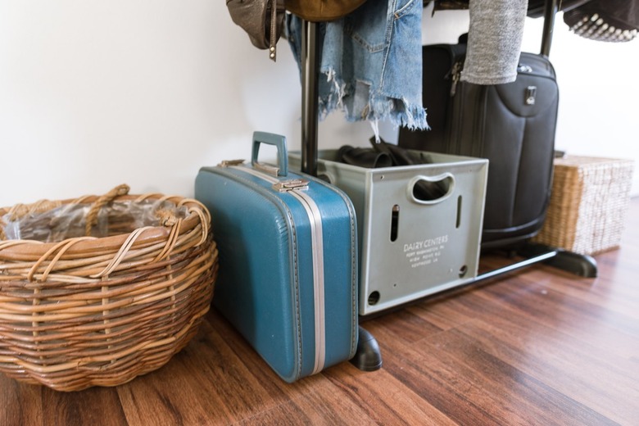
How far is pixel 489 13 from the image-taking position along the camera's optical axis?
0.79m

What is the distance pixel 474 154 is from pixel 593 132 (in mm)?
1440

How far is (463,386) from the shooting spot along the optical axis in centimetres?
77

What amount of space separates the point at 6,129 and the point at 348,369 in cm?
88

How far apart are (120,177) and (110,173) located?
24 millimetres

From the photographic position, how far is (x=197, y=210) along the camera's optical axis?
0.76m

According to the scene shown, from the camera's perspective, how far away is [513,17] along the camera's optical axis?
79 cm

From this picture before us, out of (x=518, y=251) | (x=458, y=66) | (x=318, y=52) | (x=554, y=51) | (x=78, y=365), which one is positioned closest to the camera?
(x=78, y=365)

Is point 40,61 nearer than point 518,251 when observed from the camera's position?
Yes

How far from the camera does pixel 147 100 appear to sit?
1.03 metres

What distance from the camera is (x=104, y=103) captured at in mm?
983

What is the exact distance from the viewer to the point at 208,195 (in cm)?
95

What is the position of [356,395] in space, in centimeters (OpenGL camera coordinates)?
(7, -32, -74)

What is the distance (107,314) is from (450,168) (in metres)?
0.74

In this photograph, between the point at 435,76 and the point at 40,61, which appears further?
the point at 435,76

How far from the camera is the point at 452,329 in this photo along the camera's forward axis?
0.97m

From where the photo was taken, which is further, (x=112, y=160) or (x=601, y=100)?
(x=601, y=100)

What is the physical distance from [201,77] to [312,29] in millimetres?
361

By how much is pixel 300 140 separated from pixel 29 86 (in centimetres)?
68

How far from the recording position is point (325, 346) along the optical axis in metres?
0.75

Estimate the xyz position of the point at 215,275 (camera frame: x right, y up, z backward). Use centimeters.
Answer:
(-20, -12, -82)

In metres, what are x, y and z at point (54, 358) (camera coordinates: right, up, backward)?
(-0.41, -0.23, -0.65)

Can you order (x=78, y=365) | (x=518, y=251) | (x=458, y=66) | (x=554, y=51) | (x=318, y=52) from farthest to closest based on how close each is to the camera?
(x=554, y=51)
(x=518, y=251)
(x=458, y=66)
(x=318, y=52)
(x=78, y=365)
